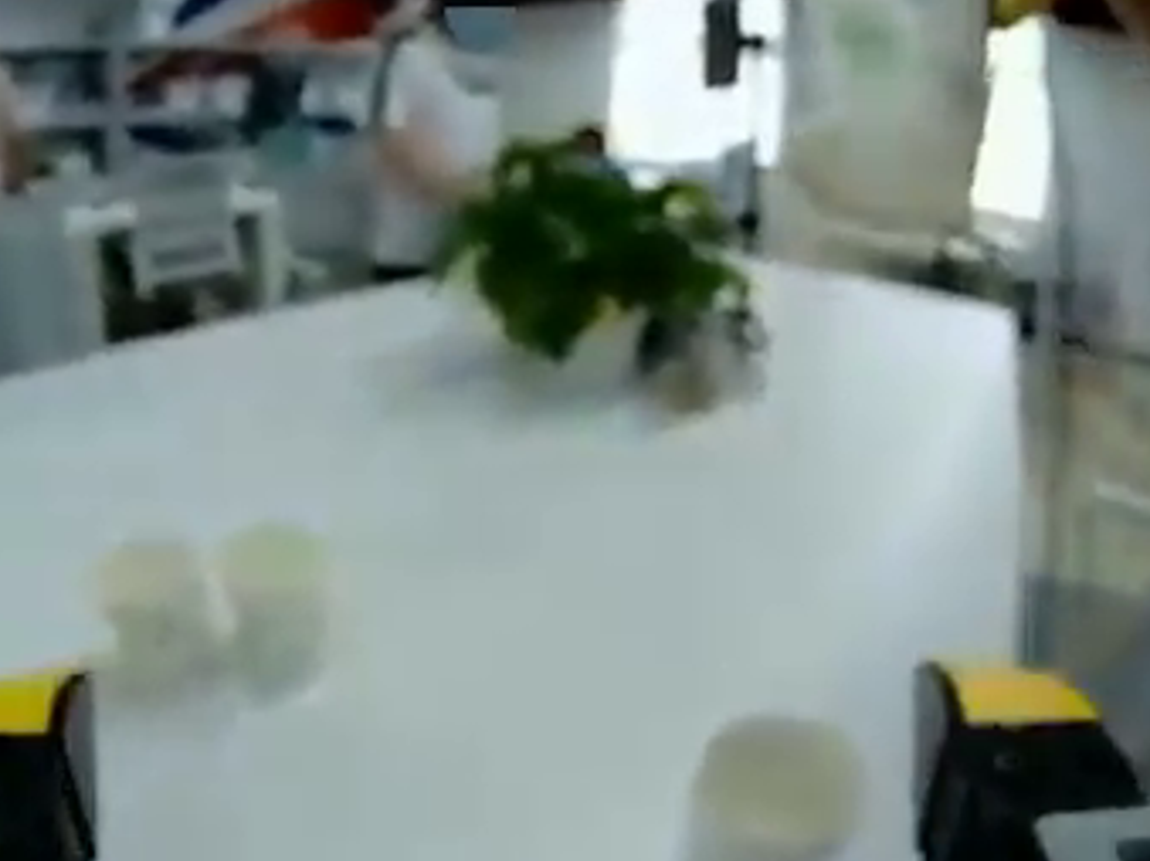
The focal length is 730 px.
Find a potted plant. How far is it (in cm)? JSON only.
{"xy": [564, 249], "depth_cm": 77.8}
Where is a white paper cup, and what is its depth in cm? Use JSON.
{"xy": [269, 567], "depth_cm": 40.2}
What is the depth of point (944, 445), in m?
0.763
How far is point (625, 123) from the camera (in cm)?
599.8
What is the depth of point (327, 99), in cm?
570.5
